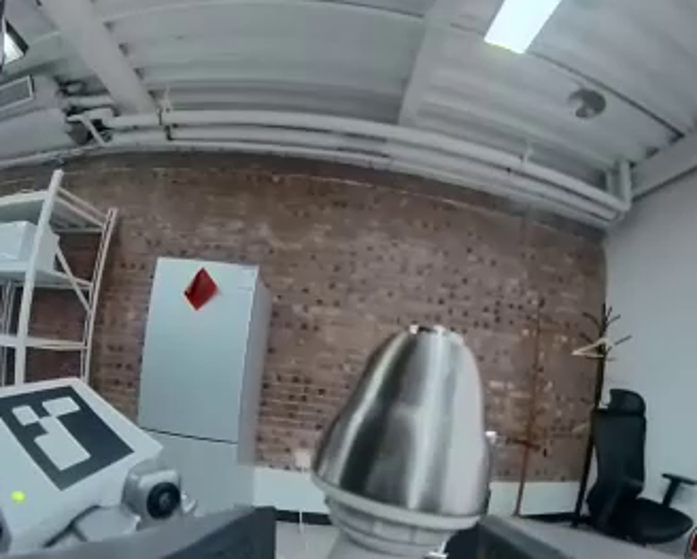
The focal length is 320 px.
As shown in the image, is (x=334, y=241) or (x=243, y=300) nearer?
(x=243, y=300)

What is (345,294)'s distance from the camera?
213.8 centimetres

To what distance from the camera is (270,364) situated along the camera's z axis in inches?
79.11

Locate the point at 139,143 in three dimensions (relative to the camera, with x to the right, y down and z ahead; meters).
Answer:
(-1.500, -1.033, 2.139)

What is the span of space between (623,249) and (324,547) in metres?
3.152

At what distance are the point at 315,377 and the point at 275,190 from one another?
1.337m

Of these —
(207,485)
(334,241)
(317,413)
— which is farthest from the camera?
(334,241)

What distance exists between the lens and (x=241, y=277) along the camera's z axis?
151.4cm

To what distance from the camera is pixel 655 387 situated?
4.953ft

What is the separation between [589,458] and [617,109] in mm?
2409

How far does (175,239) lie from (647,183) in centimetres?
349.5

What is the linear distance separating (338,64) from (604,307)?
2.471m

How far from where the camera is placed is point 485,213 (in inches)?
92.26

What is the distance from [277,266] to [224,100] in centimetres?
137.7

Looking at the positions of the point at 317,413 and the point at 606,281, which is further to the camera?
the point at 606,281

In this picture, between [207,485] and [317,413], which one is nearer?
[207,485]

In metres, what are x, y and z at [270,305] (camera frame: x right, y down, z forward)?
(-0.488, 0.151, 1.999)

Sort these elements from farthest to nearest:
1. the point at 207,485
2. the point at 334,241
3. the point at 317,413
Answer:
the point at 334,241
the point at 317,413
the point at 207,485

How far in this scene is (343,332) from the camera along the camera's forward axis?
2076mm

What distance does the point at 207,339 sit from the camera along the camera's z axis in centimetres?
143.4

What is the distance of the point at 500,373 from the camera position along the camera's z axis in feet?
6.718

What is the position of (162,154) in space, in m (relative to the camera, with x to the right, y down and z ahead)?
(-1.434, -1.017, 2.362)

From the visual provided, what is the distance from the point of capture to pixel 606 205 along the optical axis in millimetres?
2016
